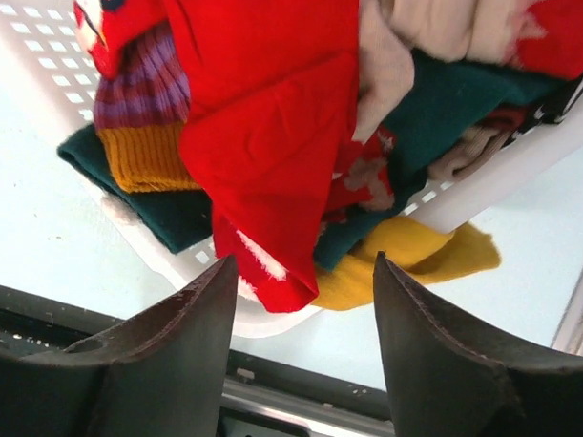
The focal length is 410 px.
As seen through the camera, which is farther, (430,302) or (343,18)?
(343,18)

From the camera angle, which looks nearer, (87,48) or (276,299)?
(276,299)

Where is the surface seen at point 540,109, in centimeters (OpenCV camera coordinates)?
(10.3, -4.5, 16.5)

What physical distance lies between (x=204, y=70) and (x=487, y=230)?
0.726 ft

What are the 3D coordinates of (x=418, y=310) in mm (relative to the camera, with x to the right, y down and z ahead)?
(29, 21, 93)

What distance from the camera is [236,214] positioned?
0.544 ft

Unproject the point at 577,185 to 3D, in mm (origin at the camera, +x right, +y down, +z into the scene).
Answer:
(194, -22, 269)

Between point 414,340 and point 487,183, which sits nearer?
point 414,340

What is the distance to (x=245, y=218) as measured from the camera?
16.6 centimetres

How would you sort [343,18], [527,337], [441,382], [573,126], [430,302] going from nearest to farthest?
1. [441,382]
2. [430,302]
3. [343,18]
4. [573,126]
5. [527,337]

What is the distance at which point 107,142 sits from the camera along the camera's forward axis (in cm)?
19.3

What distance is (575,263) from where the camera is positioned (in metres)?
0.281

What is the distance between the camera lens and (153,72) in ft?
0.691

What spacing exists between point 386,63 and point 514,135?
67mm

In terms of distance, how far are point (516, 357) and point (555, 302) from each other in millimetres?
278

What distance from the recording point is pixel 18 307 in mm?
362

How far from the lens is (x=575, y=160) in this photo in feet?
0.872

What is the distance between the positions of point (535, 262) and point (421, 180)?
0.152 metres

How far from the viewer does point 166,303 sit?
0.326 feet

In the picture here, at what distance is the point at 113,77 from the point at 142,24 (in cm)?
5.5

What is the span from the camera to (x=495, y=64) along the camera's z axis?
17.3cm

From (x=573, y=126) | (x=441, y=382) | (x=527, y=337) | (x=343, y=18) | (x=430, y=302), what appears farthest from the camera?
(x=527, y=337)

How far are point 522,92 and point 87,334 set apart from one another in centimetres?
36.5
